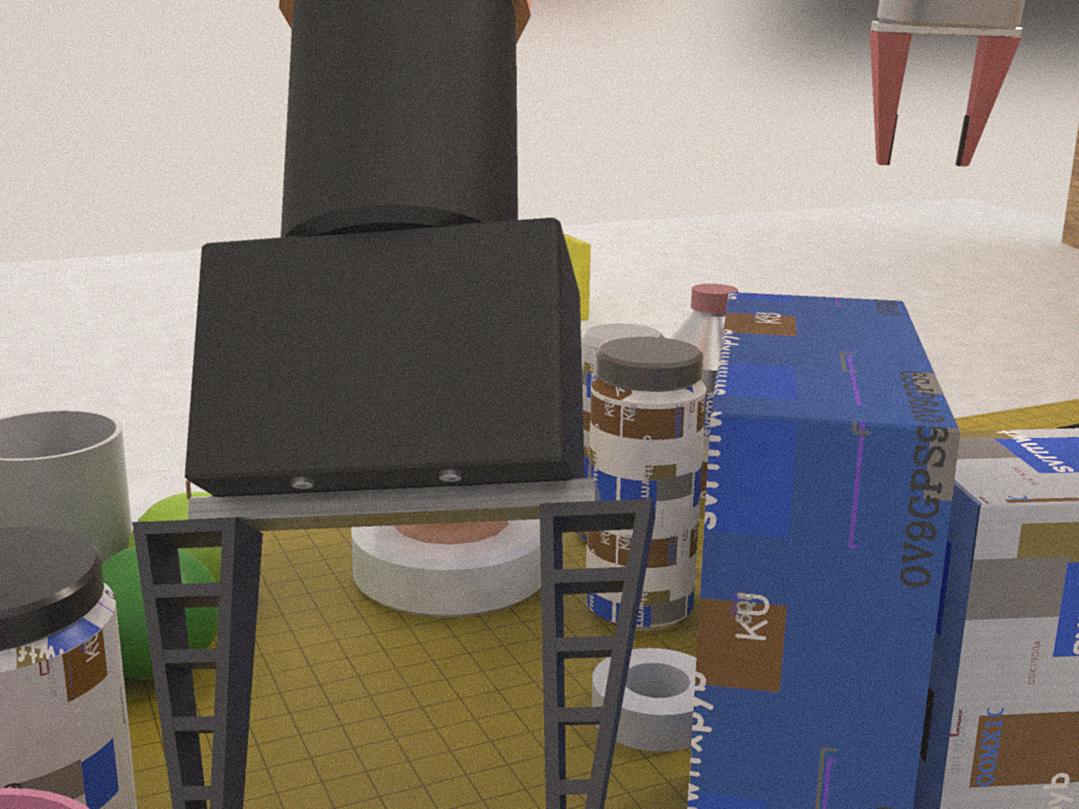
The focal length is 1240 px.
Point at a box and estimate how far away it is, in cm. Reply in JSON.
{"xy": [819, 556], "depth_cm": 34.8}
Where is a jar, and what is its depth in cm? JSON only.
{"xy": [649, 464], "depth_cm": 63.6}
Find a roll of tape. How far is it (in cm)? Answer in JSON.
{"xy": [653, 714], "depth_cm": 56.0}
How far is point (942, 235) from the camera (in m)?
5.523
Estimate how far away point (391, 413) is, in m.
0.276
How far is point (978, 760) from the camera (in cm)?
43.2
